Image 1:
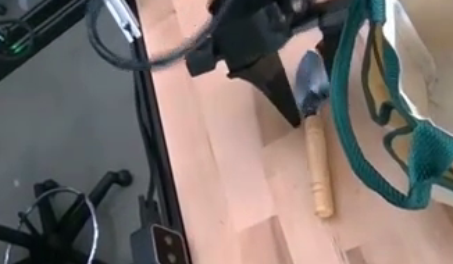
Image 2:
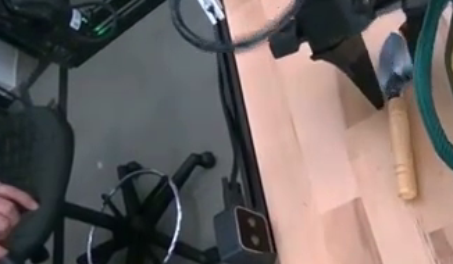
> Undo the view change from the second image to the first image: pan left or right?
left
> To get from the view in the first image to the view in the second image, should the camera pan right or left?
left
